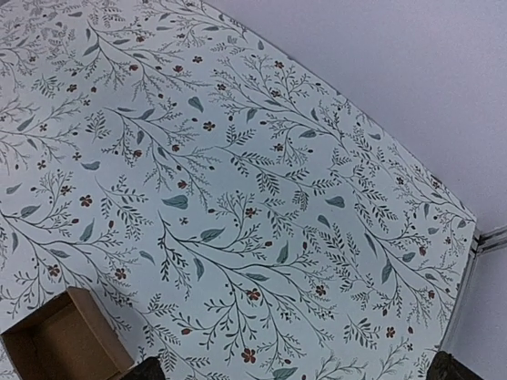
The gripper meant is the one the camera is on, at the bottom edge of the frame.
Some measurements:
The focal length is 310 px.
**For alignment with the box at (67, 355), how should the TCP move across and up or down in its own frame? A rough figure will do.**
10 inches left; 7 inches down

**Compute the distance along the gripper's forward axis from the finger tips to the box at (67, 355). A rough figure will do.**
5 inches

